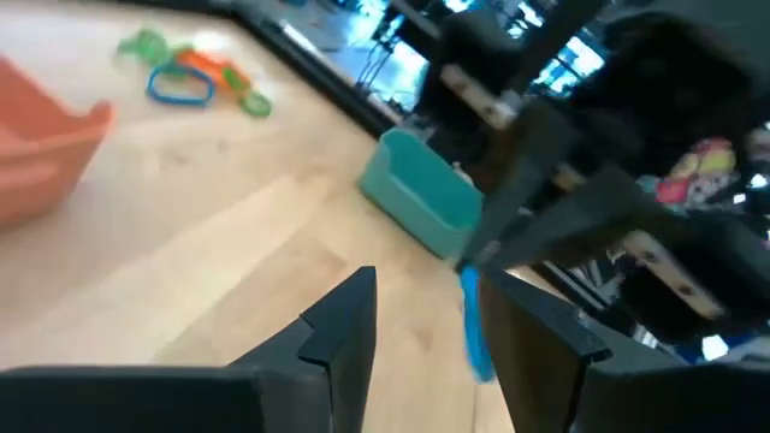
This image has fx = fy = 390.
Gripper needs to go left or right to reach the teal basket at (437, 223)? Return JSON.
Answer: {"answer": "right"}
How far does the hand have to reach forward to get level with the teal basket? Use inches. Return JSON.
Answer: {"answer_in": 11.1}
